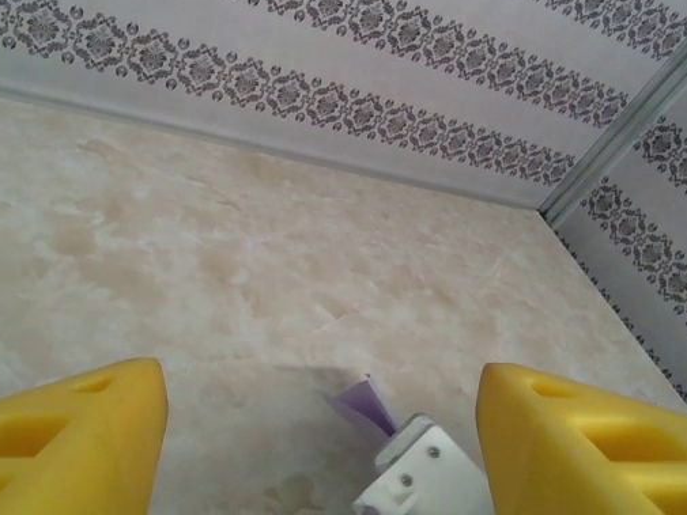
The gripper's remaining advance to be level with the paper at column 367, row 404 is 224 millimeters.
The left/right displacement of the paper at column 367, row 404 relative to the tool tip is 36 millimeters to the right.
